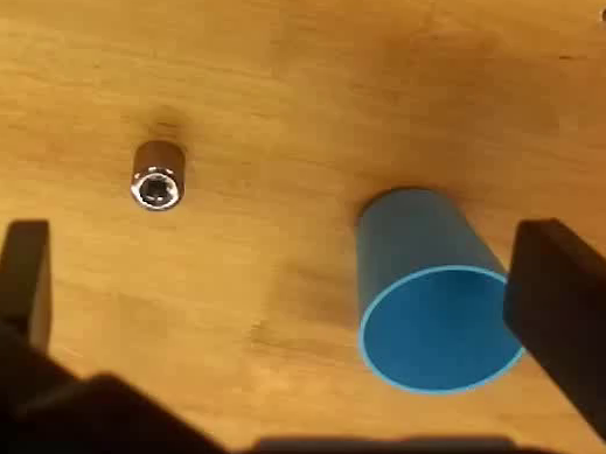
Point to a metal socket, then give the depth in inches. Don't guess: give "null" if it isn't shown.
(159, 175), 17 inches
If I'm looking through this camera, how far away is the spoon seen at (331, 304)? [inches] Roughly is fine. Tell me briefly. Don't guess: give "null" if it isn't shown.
null
